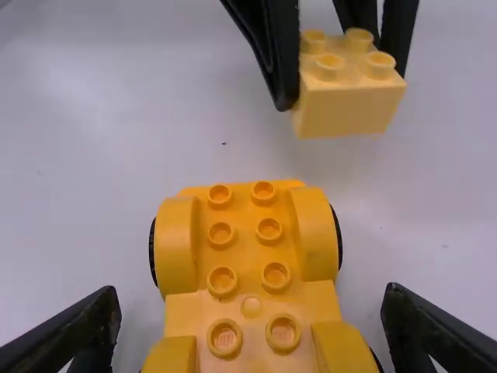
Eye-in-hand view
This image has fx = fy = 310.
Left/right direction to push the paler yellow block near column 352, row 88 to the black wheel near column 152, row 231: left.
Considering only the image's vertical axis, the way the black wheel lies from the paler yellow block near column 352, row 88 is down.
